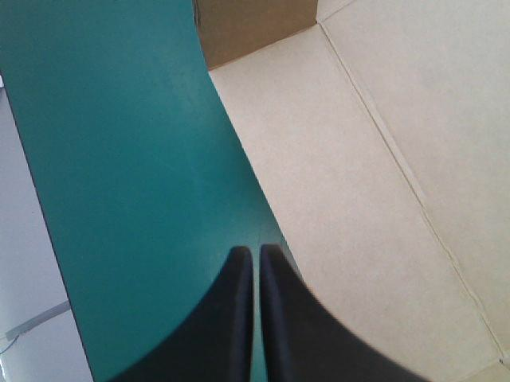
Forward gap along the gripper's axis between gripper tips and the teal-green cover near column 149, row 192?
25.6cm
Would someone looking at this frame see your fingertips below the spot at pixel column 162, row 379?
no
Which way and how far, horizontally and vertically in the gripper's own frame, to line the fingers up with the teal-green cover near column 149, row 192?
10.0cm to the left, then 8.6cm down
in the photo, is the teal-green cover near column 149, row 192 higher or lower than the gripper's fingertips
higher
